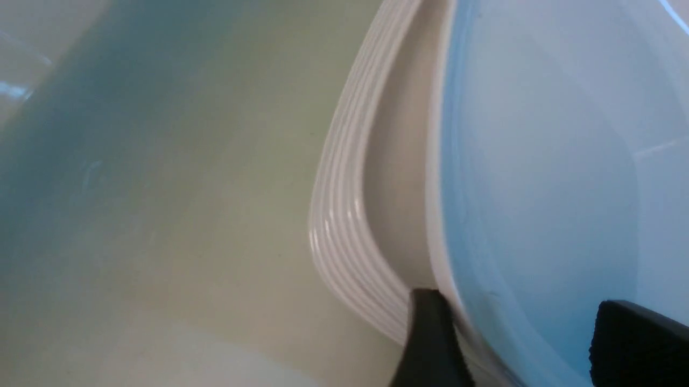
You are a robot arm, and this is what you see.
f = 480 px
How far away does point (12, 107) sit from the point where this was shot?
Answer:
The camera is 17.5 cm from point (12, 107).
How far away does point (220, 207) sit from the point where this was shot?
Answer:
The camera is 20.3 cm from point (220, 207).
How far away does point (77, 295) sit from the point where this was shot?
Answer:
The camera is 17.8 cm from point (77, 295).
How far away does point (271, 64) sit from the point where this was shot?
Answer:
The camera is 21.9 cm from point (271, 64).
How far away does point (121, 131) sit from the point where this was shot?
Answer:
The camera is 19.0 cm from point (121, 131).
